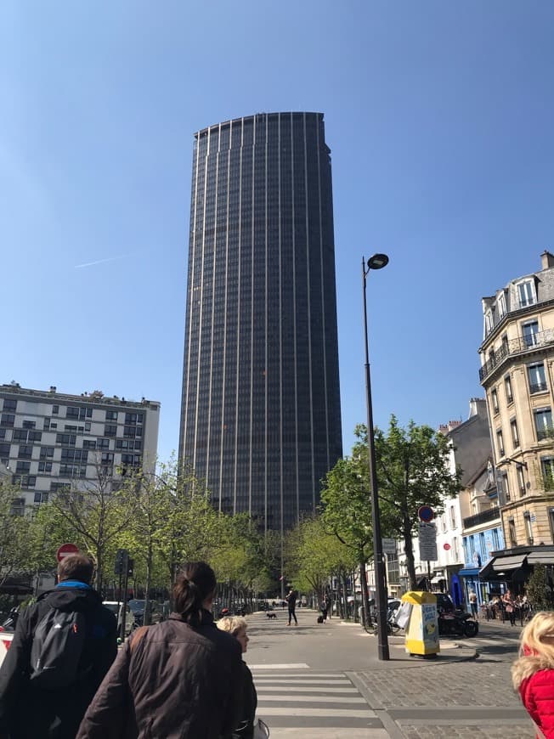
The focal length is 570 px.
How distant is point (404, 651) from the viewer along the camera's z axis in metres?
17.1

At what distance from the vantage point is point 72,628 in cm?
346

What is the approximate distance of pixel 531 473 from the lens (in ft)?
109

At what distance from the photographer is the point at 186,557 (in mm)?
36062

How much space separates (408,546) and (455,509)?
29.3 m

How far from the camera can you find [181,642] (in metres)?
2.74

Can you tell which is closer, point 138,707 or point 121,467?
point 138,707

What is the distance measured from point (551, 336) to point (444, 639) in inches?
779

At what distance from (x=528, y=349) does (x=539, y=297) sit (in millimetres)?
3554

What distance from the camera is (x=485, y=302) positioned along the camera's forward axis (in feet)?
136

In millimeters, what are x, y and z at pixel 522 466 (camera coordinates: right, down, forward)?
(14660, 5798, 34188)

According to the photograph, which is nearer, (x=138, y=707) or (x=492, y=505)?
(x=138, y=707)

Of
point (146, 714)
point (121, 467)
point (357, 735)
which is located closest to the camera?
point (146, 714)

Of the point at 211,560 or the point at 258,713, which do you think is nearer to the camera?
the point at 258,713

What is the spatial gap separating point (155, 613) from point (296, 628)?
8.35 meters

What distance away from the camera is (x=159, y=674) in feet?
8.79

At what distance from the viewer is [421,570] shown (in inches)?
2184

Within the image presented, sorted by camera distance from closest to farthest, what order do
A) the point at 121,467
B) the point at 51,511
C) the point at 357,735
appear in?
1. the point at 357,735
2. the point at 121,467
3. the point at 51,511

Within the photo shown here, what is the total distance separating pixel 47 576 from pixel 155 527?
41.6m

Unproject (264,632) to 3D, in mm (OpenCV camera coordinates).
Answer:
(-632, 13480, 29406)

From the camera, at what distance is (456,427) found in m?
50.6

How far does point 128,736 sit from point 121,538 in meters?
30.7

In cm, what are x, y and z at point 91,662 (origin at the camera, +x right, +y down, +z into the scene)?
(-114, 181, 353)
